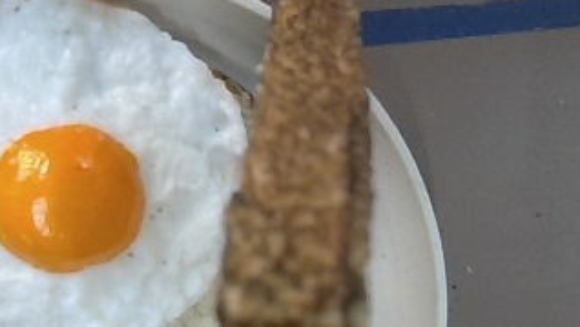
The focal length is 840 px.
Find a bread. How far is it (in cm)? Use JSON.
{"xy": [290, 305], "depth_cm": 8.1}
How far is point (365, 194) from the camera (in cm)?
9.5
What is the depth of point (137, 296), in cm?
20.8
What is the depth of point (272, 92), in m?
0.11
